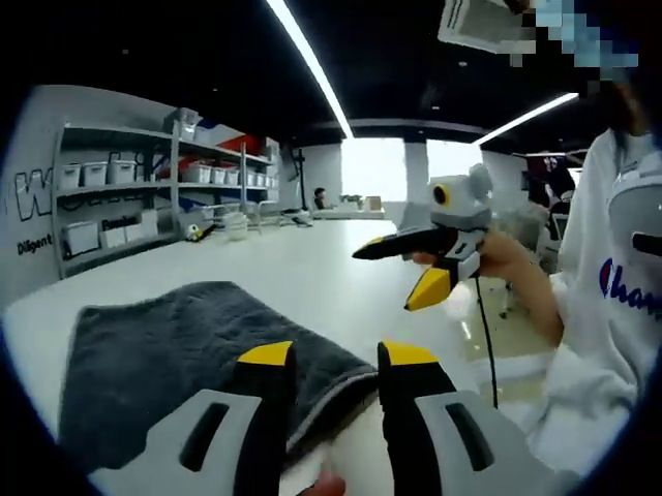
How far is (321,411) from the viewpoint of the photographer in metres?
0.133

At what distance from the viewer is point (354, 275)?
19.62 inches

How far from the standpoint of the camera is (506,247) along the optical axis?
216 mm

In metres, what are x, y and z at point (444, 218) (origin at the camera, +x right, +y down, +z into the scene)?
(0.137, -0.037, 0.252)

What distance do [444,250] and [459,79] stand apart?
3857 mm

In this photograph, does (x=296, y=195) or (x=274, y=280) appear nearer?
(x=274, y=280)

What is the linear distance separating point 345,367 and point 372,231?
101.2 cm

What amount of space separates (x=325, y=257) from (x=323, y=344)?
435 mm

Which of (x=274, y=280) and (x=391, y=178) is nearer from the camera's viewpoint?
(x=274, y=280)

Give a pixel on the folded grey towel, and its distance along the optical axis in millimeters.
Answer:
[176,357], 181 millimeters

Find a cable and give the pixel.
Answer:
(488, 342)

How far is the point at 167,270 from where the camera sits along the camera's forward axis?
52.3 cm

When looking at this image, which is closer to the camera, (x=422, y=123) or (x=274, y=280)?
(x=274, y=280)

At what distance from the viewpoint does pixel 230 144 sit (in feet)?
12.362

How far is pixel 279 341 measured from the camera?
23.9 cm

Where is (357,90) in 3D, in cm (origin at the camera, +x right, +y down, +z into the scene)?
(40.9, -294.2, 331.3)

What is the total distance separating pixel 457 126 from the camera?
4.412 m

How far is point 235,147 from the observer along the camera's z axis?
12.976ft

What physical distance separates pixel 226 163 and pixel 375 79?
3.118 metres
